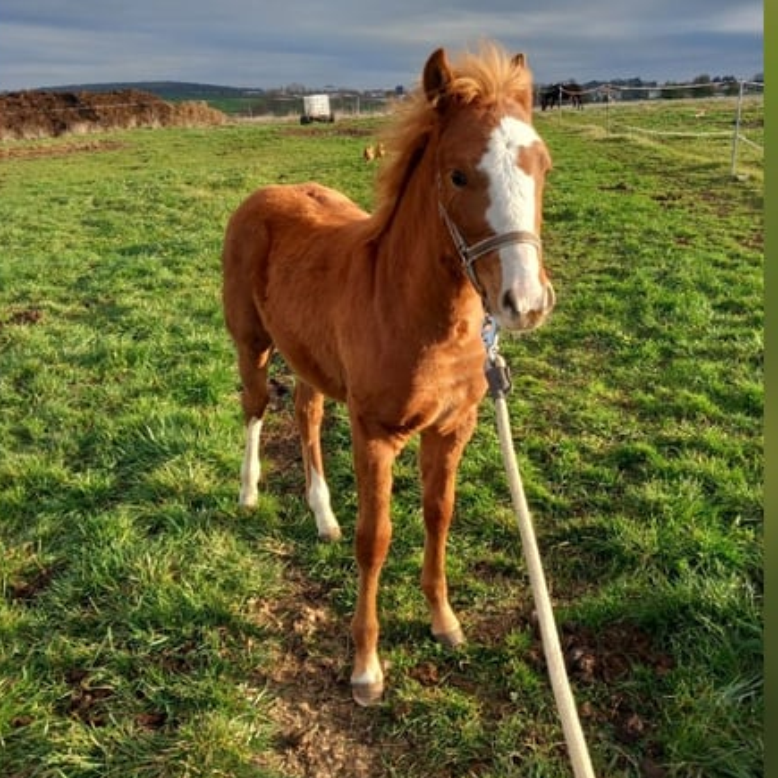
### Is the surface at column 482, row 151 more remote from the camera than the horse near column 394, row 312? Return a boolean.
False

### If I'm looking through this camera, how far away is the surface at column 651, row 612?
196 centimetres.

### What's the camera's distance to the surface at column 195, row 626?
198 centimetres.

### How far back from the lens is the surface at column 628, row 689?
181 centimetres.

### Could you work out the distance between the horse near column 394, row 312 and the surface at column 195, row 626?
94 centimetres.

